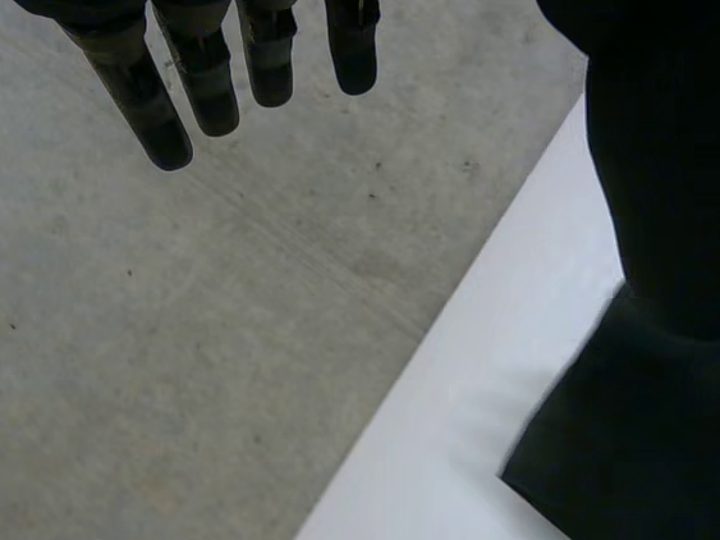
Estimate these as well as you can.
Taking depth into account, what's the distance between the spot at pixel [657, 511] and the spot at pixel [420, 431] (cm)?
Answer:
25.7cm.
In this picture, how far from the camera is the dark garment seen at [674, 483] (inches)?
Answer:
8.4in.
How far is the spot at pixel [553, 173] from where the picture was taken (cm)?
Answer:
58.6cm.
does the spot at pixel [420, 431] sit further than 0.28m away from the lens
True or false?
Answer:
True.
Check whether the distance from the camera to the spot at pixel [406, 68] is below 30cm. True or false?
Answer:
False.
